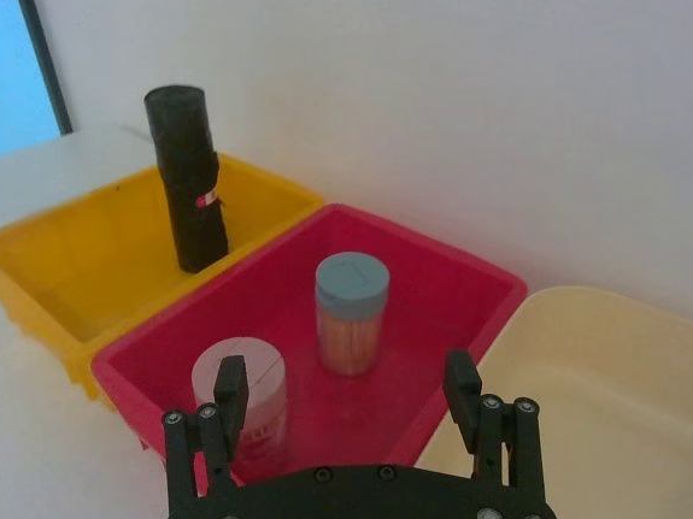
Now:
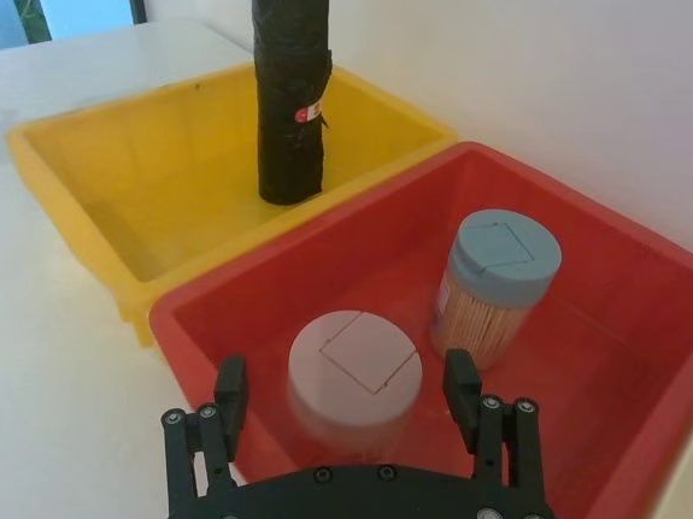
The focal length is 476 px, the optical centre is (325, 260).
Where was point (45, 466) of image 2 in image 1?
out of view
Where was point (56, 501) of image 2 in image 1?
out of view
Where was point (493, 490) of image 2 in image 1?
on the gripper
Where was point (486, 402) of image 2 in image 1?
on the gripper
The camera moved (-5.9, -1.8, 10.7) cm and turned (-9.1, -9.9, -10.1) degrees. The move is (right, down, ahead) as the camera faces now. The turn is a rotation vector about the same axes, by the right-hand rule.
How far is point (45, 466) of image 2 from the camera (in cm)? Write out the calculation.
Match in image 1: out of view, so can't triangulate
Depth: about 24.6 cm
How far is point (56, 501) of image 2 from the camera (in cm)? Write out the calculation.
Match in image 1: out of view, so can't triangulate
Depth: about 23.5 cm
